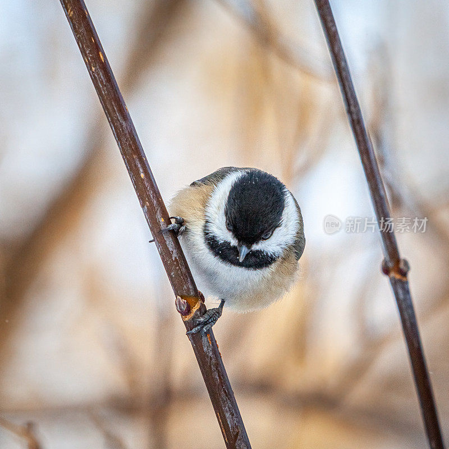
further back: the bird or the point at column 152, row 219 - the bird
the point at column 297, row 92 camera depth - 362mm
d(the bird at column 239, row 238, the point at column 152, row 219) - 62mm
the point at column 14, row 332 camera distance - 351mm
distance camera to the point at column 174, row 348 - 354mm
measured distance the point at column 297, row 92 to the point at column 14, row 332 - 199mm
